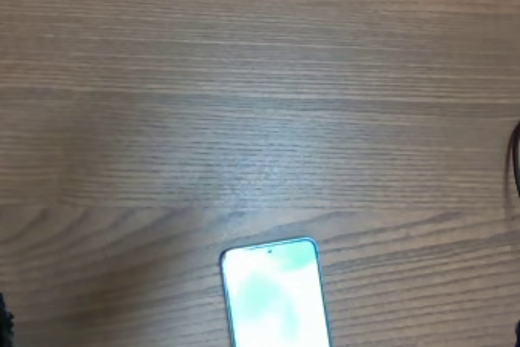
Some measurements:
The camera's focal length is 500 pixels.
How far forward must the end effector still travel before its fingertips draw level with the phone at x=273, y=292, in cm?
22.4 centimeters
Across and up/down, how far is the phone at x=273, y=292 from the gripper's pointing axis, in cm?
right by 1.6 centimeters / down by 20.1 centimeters
